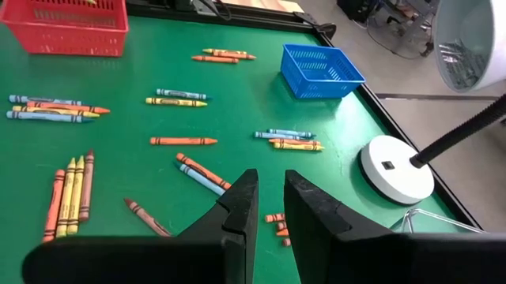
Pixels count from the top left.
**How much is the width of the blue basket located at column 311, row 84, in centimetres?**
Approx. 16.0 centimetres.

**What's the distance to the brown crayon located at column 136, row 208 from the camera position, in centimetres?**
Approx. 28.5 centimetres.

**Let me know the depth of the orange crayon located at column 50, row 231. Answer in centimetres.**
Approx. 24.7 centimetres.

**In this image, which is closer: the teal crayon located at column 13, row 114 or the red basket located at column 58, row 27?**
The teal crayon.

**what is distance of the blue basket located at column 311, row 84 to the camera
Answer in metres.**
Approx. 0.468 metres.

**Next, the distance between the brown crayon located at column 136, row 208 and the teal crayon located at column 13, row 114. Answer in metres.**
Approx. 0.194 metres.

